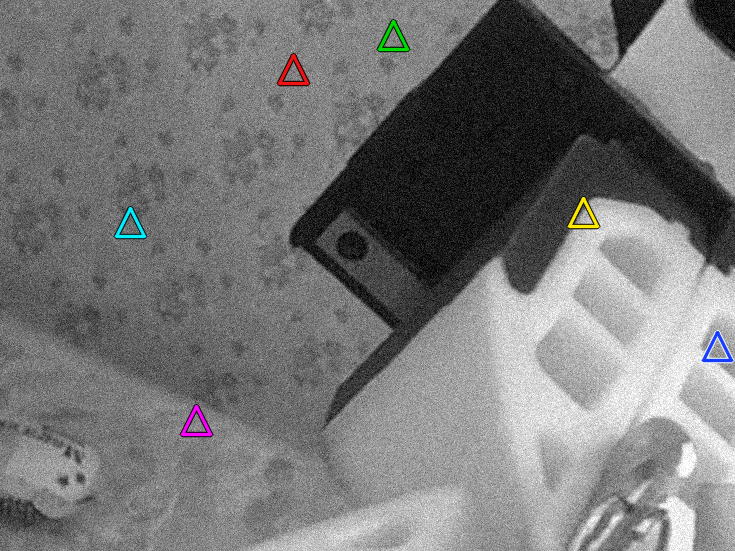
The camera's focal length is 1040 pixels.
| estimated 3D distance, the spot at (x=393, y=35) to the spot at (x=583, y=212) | 0.607 metres. |
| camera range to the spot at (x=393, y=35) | 0.725 metres. |
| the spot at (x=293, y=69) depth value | 0.749 metres. |
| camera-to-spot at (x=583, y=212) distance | 0.140 metres. |
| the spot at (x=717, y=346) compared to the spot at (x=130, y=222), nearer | The spot at (x=717, y=346). |
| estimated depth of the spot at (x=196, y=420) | 0.782 metres. |
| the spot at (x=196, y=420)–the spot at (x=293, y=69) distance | 0.257 metres. |
